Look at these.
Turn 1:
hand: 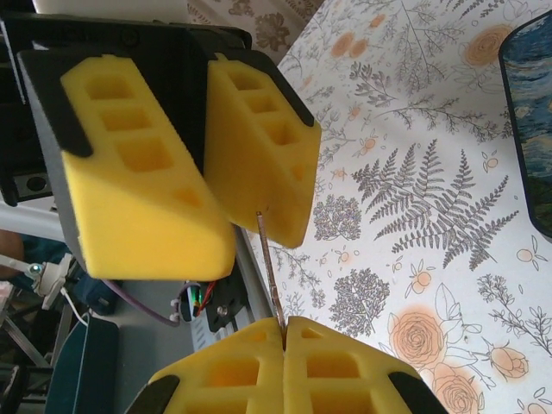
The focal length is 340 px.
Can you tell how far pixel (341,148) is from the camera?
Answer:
The camera is 38.2 cm from pixel (341,148).
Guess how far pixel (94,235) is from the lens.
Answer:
7.3 cm, roughly.
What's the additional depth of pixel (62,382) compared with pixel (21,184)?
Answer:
53.6 cm behind.
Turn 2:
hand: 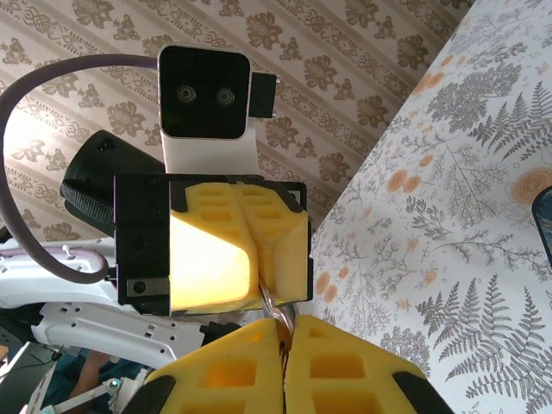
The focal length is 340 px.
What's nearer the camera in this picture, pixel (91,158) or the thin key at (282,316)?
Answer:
The thin key at (282,316) is closest.
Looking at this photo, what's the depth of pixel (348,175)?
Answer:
Looks like 74.1 cm.
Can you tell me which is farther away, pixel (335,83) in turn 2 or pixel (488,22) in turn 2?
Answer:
Pixel (335,83) in turn 2 is farther.
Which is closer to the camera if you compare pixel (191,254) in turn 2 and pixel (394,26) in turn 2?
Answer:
Pretty sure it's pixel (191,254) in turn 2.
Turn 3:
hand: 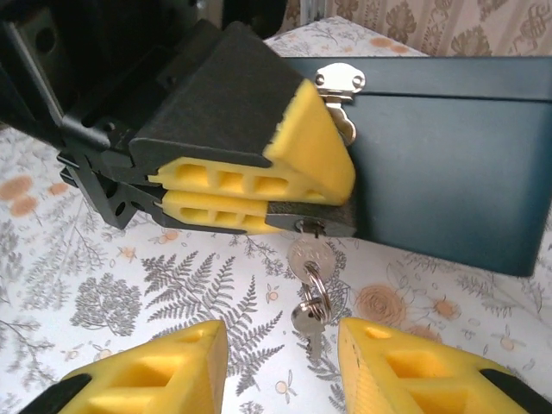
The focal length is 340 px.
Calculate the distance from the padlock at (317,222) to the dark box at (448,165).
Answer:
Just about 5.6 cm.
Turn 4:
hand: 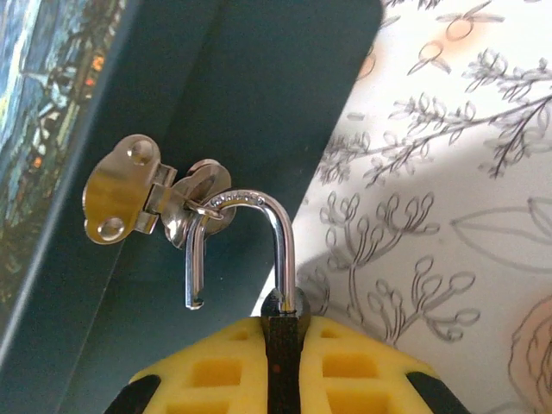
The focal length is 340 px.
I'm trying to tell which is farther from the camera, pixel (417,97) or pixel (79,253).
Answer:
Pixel (417,97) is further away.
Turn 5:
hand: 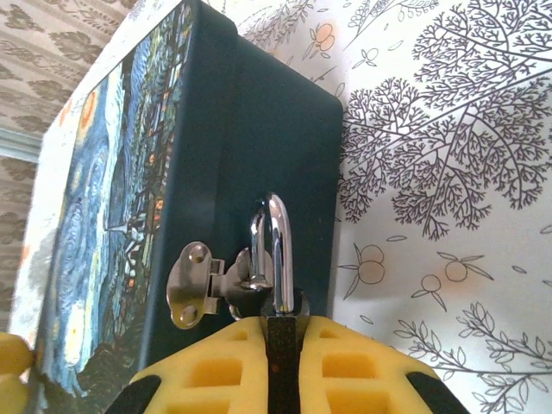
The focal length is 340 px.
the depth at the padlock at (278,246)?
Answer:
The padlock at (278,246) sits about 8.4 cm away.
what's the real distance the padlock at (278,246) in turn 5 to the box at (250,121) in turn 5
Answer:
Around 4.4 cm.
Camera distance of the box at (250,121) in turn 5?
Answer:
The box at (250,121) in turn 5 sits about 10.7 cm away.
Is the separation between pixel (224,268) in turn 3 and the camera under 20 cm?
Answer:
No
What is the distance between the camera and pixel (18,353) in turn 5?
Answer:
It's about 16.1 cm away.
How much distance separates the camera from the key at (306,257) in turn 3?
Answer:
The key at (306,257) in turn 3 sits about 11.3 cm away.
